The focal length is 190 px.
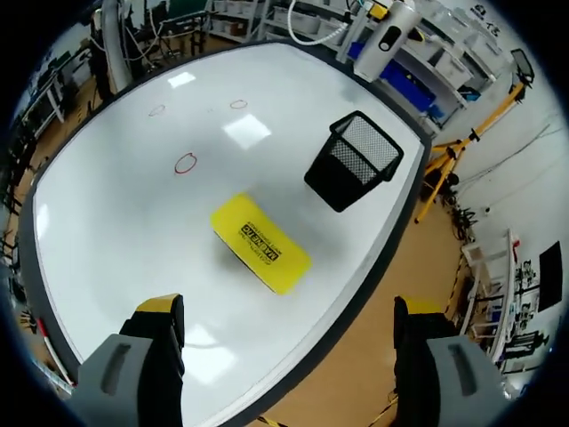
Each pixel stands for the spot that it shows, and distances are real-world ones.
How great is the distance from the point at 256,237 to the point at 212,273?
6.5 centimetres

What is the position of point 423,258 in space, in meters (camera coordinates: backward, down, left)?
(-1.269, 0.346, -1.144)

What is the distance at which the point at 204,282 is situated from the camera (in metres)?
0.178

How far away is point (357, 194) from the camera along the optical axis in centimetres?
20.1

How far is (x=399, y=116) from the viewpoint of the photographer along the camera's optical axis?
0.427m

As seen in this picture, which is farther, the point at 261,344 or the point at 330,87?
the point at 330,87

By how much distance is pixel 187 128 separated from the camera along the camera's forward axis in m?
0.237

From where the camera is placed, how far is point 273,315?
18.5 cm

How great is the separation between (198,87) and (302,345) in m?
0.462

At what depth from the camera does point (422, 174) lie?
355 millimetres

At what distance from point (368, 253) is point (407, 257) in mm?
1296

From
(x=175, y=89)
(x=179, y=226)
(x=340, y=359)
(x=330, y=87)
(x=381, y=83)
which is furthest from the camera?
(x=381, y=83)

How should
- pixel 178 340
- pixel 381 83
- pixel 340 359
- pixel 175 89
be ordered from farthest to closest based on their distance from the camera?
pixel 381 83
pixel 340 359
pixel 175 89
pixel 178 340

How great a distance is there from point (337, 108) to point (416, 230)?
1.445 metres

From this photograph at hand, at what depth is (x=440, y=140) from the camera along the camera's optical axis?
1.382m

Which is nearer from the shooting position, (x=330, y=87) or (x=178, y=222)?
(x=178, y=222)

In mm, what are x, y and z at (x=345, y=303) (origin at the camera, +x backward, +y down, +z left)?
(-209, 107, -70)

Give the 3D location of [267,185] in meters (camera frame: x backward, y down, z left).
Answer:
(-0.237, -0.041, 0.028)

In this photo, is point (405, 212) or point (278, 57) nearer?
point (405, 212)

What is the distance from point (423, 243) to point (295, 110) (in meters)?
1.599

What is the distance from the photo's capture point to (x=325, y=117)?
31.9cm

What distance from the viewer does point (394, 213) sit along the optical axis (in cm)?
28.0

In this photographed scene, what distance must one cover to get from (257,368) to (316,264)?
0.474ft
